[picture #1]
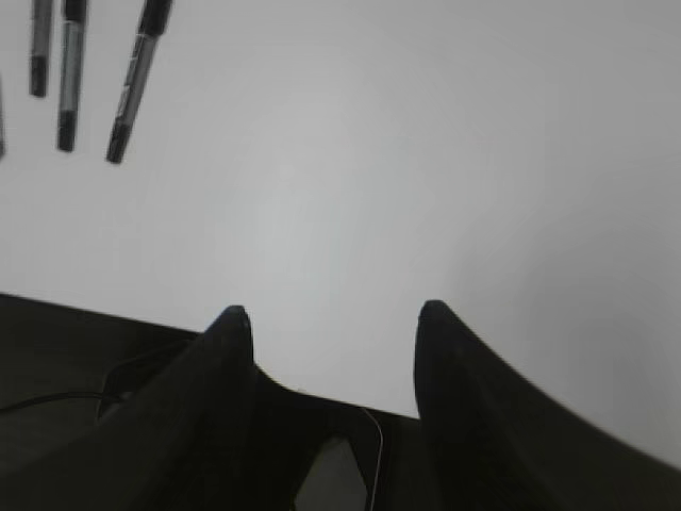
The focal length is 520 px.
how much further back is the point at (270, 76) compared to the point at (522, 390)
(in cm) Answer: ~25.2 cm
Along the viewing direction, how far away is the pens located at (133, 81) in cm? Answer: ~34.6 cm
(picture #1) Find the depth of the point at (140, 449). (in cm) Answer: ~6.7 cm
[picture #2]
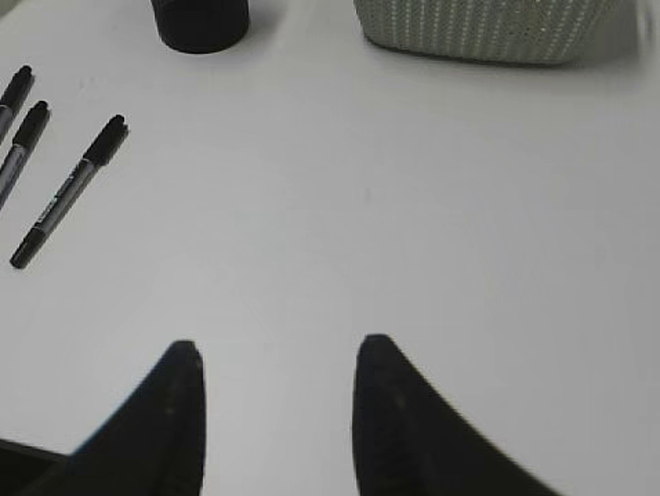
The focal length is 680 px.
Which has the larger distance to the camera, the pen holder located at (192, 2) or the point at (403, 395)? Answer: the pen holder located at (192, 2)
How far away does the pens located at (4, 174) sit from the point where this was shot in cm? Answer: ~43.8 cm
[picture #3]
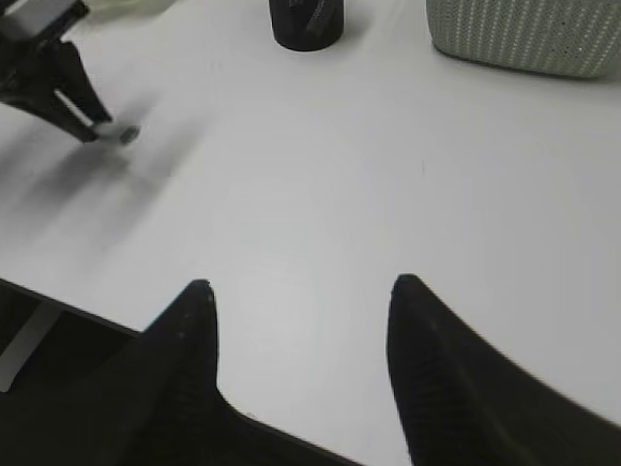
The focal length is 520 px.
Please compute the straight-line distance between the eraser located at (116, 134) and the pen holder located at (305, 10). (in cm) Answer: ~21.0 cm
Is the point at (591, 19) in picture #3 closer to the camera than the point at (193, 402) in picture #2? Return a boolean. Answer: false
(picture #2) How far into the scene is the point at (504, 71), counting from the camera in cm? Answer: ~50.0 cm
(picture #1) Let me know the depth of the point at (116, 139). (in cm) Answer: ~34.5 cm
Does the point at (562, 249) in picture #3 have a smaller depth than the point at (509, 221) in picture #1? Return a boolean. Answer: false
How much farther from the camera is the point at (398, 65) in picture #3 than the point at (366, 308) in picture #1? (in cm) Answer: 17.5 cm
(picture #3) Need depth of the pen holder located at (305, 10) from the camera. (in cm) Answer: ~48.6 cm
